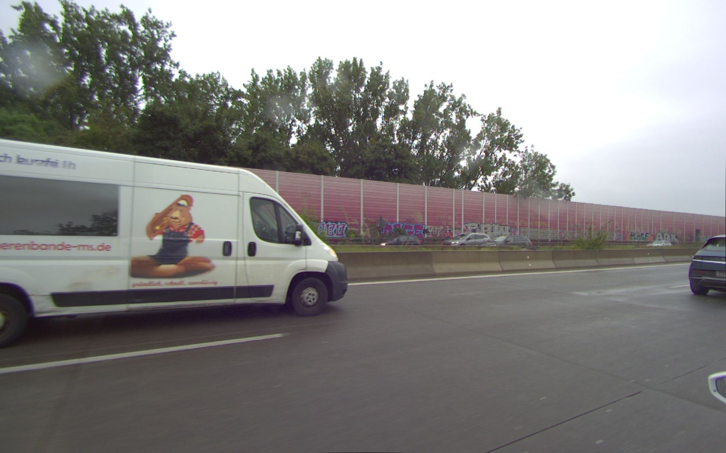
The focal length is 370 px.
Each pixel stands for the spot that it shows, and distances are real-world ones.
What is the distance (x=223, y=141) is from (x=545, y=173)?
37402mm

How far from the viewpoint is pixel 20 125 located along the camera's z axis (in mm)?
25713

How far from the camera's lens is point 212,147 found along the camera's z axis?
31800 mm

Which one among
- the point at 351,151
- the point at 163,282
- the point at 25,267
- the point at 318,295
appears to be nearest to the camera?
the point at 25,267

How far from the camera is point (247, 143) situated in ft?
112

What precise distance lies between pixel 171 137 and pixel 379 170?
18.7 m

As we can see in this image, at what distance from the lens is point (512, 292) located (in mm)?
9038

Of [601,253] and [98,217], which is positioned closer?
[98,217]

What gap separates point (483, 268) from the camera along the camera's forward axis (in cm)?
1431

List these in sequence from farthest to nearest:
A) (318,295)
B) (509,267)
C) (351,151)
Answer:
(351,151) → (509,267) → (318,295)

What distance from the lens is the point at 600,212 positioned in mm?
55025

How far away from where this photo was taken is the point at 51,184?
15.4ft

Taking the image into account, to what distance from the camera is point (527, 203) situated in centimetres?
4684

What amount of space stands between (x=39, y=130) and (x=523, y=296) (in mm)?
35273

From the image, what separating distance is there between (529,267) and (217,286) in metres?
13.6

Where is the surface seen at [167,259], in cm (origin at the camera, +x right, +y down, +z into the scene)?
(-285, 42, 534)

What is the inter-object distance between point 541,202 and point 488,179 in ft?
23.7

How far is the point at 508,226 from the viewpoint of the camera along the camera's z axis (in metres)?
45.0

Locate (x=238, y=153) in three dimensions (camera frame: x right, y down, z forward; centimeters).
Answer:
(-1086, -618, 3171)

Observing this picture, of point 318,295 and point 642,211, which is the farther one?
point 642,211

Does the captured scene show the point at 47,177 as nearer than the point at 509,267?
Yes

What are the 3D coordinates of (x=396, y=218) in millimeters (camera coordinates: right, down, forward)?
(3061, -1015, 36624)

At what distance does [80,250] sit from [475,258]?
1247cm
